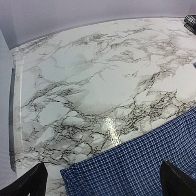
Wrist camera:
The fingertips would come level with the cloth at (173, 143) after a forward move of 8.4 centimeters.
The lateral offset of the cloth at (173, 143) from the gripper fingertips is 11.2 centimeters right.
